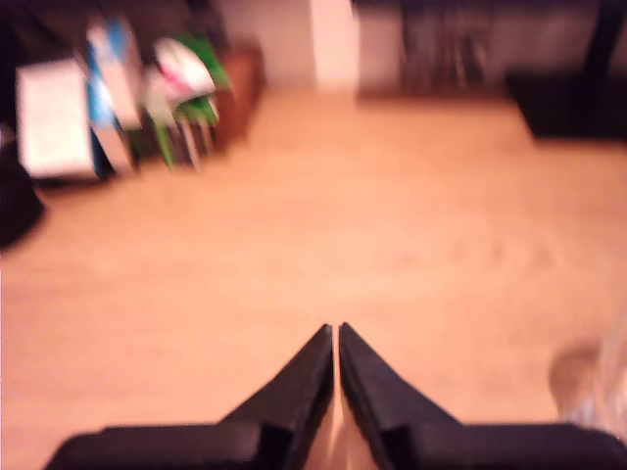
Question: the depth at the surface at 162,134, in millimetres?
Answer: 382 mm

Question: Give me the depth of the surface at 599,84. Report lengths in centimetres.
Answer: 50.9 cm

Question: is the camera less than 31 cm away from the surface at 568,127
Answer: no

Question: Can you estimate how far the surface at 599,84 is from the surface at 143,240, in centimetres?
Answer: 51.5 cm

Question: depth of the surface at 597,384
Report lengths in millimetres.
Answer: 232 mm

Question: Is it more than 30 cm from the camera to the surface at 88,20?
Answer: yes

